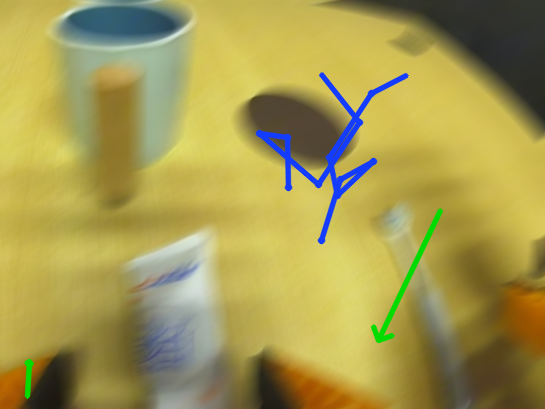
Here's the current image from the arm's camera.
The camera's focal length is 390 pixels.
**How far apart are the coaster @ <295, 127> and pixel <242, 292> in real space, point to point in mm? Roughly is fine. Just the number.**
161

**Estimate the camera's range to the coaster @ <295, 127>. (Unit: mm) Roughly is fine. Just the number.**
297

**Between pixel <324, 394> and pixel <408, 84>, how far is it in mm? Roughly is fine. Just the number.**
413

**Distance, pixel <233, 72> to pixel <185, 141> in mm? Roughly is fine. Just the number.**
116

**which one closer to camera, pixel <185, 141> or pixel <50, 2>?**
pixel <185, 141>

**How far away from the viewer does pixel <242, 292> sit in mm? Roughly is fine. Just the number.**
198

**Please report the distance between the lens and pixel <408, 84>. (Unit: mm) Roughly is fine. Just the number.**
422

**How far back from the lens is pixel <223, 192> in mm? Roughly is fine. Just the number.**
238

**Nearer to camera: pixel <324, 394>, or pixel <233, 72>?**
pixel <324, 394>

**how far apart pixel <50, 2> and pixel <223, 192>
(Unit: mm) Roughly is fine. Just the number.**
409

